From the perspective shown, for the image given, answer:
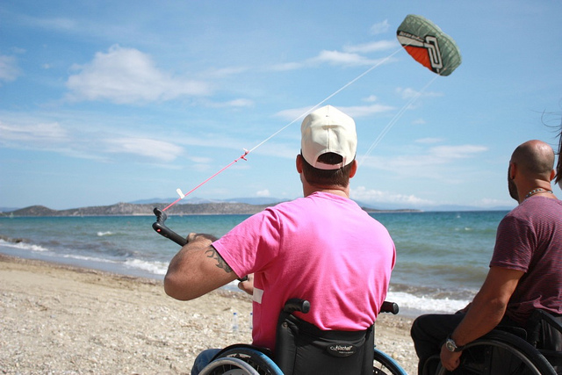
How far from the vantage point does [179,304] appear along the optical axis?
7523 mm

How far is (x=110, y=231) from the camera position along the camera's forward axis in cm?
3662

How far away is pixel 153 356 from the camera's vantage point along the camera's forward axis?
422 cm

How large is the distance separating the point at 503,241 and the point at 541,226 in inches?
6.7

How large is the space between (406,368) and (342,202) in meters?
3.50

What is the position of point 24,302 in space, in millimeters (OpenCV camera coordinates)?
(-3538, 1585, 6402)

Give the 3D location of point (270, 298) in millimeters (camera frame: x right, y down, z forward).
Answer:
(-35, 388, 1630)

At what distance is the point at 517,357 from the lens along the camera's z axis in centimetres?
205

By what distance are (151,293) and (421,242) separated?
17056 mm

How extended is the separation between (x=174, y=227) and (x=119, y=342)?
48.5 m

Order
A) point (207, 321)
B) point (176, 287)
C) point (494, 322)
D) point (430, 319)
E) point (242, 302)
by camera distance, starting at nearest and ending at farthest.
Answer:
point (176, 287) → point (494, 322) → point (430, 319) → point (207, 321) → point (242, 302)

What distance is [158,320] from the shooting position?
5.82m

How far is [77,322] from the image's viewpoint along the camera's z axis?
17.4 feet

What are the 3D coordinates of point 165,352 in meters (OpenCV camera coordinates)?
(-1.09, 1.55, 4.37)

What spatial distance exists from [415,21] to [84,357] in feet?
18.3

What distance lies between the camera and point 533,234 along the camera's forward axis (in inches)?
81.8

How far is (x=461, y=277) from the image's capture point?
12078 millimetres

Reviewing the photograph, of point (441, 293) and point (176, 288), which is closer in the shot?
point (176, 288)

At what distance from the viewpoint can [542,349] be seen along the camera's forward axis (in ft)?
6.63

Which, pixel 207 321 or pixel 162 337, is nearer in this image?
pixel 162 337

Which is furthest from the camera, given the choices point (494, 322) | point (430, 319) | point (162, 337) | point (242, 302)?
point (242, 302)

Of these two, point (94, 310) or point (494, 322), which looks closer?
point (494, 322)

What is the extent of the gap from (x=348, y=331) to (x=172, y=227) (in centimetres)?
5114
